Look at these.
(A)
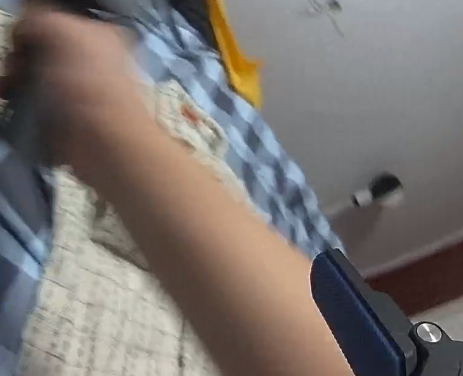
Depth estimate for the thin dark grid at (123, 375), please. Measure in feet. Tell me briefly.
1.2 feet or so.

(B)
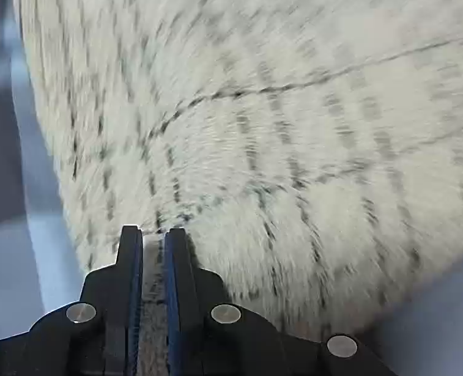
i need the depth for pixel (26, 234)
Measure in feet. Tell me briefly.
Pixel (26, 234) sits about 0.6 feet away.

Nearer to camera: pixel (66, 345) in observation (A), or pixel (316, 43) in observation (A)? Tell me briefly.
Pixel (66, 345) in observation (A) is the nearer one.

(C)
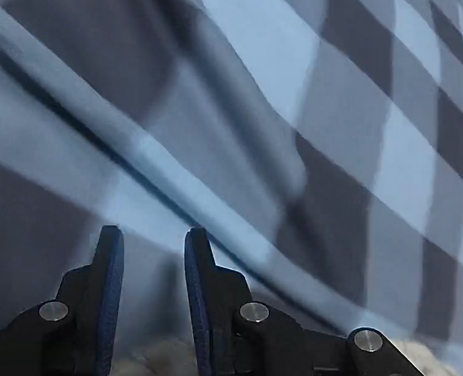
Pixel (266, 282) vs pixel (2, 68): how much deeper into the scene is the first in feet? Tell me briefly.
Depth difference is 0.2 feet.

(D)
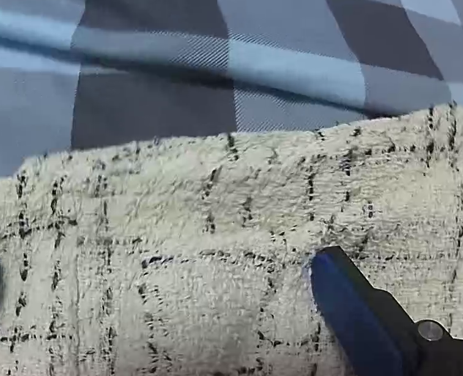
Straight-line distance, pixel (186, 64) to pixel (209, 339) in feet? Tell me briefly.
Roughly 0.4 feet in a straight line.

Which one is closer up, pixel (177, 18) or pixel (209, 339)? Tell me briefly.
The nearer one is pixel (209, 339).

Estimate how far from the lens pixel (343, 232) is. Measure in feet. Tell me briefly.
Roughly 0.4 feet.

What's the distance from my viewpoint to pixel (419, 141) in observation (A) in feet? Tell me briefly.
Around 8.3 feet.

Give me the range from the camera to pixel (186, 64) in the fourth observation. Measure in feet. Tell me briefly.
Looks like 0.6 feet.

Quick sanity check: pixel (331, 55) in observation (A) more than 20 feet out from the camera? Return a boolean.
False

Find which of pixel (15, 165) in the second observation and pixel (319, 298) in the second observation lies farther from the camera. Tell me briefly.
I'd go with pixel (15, 165) in the second observation.

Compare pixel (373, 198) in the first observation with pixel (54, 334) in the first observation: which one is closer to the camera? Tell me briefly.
Should be pixel (54, 334) in the first observation.

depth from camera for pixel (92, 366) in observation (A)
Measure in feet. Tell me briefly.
About 1.1 feet from the camera.

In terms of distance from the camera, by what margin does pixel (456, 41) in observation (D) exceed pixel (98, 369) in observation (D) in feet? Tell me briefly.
Pixel (456, 41) in observation (D) sits 0.5 feet further back.

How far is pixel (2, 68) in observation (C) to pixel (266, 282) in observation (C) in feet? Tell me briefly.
Roughly 0.5 feet in a straight line.

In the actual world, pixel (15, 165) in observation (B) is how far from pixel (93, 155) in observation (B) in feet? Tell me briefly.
The distance is about 0.2 feet.

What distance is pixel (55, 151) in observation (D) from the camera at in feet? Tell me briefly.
0.5 feet from the camera.

